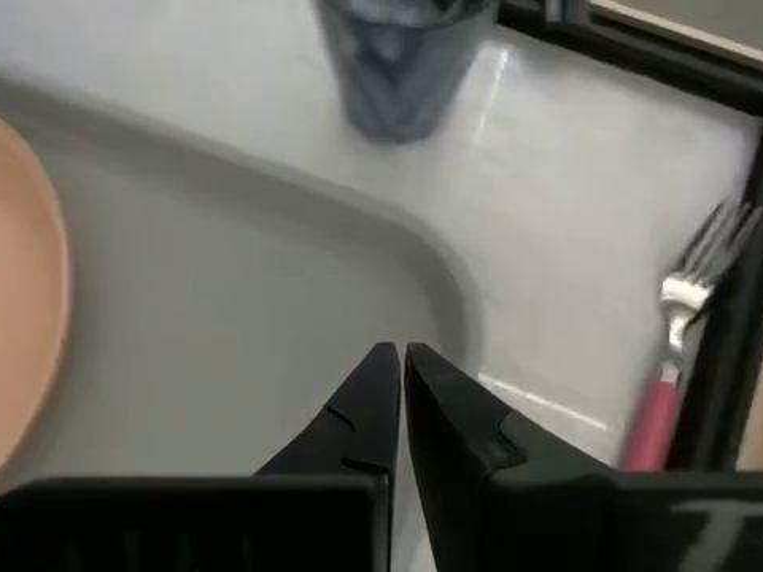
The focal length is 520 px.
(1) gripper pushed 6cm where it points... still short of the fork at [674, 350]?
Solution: yep
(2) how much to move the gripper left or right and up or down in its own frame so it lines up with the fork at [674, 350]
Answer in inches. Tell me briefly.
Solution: The gripper should go 5.8in right and 2.6in down.
